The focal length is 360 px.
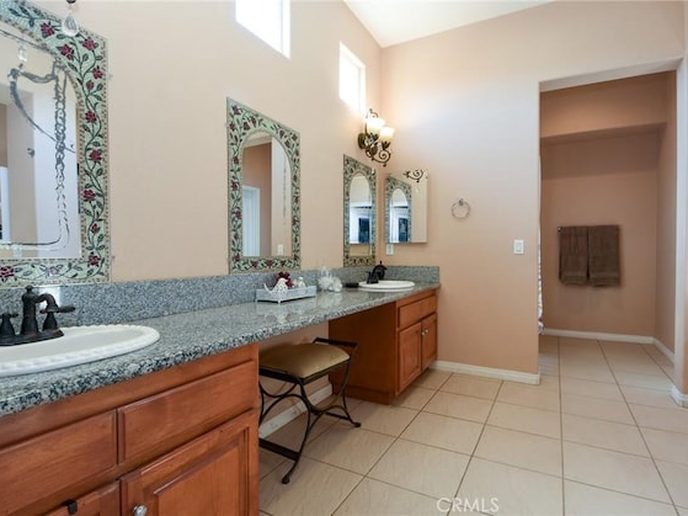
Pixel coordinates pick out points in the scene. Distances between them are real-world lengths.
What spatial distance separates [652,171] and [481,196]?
268cm

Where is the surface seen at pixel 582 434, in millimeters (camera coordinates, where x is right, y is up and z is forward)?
(1447, -1065, 2199)

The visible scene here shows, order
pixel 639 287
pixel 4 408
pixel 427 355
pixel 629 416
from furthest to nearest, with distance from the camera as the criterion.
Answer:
pixel 639 287, pixel 427 355, pixel 629 416, pixel 4 408

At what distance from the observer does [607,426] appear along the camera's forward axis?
229 centimetres

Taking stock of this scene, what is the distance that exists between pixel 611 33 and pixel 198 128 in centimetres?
315

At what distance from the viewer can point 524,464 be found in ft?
6.14

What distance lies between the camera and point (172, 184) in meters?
1.61

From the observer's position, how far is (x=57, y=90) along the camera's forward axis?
1235 mm

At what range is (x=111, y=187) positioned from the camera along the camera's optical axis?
1378mm

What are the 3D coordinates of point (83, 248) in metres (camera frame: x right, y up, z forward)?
(-0.94, 0.04, 1.29)

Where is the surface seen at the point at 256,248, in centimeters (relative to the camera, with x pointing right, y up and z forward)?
(-51, 6, 209)

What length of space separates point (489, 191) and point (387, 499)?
2515mm

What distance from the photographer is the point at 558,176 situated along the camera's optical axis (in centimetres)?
474

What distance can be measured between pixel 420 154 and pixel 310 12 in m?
1.53

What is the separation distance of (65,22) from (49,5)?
76 mm

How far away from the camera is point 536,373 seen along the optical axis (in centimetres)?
304

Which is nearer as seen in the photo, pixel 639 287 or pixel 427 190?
pixel 427 190

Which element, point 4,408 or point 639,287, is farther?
point 639,287

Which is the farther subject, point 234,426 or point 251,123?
point 251,123

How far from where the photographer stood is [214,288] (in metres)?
1.79

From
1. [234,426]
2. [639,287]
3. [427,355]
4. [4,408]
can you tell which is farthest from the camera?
[639,287]

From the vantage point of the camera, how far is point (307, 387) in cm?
254

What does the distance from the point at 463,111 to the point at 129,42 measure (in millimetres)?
2708
